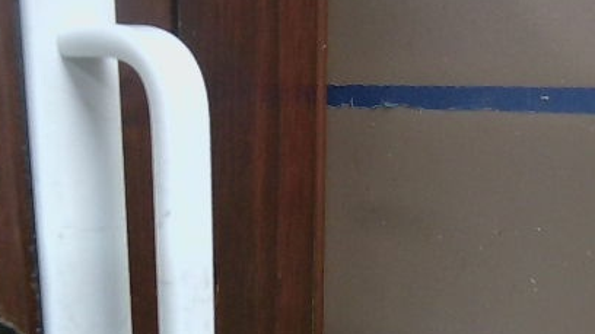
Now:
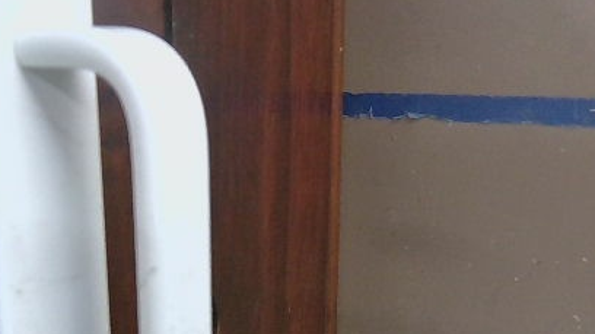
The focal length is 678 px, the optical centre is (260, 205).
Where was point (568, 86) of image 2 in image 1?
[521, 77]
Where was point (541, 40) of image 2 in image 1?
[498, 37]
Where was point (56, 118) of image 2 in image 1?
[88, 98]
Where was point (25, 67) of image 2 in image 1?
[65, 57]
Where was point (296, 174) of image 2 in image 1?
[285, 155]
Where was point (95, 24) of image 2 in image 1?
[118, 22]
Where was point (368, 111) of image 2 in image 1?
[349, 101]
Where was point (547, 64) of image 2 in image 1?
[504, 58]
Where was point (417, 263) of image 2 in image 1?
[394, 236]
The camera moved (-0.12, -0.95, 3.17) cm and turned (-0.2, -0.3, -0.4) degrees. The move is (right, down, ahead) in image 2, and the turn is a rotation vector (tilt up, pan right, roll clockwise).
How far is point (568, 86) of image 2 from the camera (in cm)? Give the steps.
Match in image 1: (521, 77)
Lens distortion: small
Without the rotation = (521, 77) rotated by (0.2, 0.3, 0.4) degrees = (526, 76)
Shift in x = 526 - 568 = -42 px
Pixels from centre = 526 - 260 = 266 px
Depth = (focal length * move right - pixels from centre * move ahead) / shift = (678 * (-0.12) - 266 * 3.17) / (-42) = (-81.36 - 843.22) / (-42) = -924.58 / (-42) = 22.0 cm
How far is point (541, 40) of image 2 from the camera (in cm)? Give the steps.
Match in image 1: (498, 37)
Lens distortion: small
Without the rotation = (498, 37) rotated by (0.2, 0.3, 0.4) degrees = (503, 36)
Shift in x = 503 - 541 = -38 px
Pixels from centre = 503 - 260 = 243 px
Depth = (focal length * move right - pixels from centre * move ahead) / shift = (678 * (-0.12) - 243 * 3.17) / (-38) = (-81.36 - 770.31) / (-38) = -851.67 / (-38) = 22.4 cm
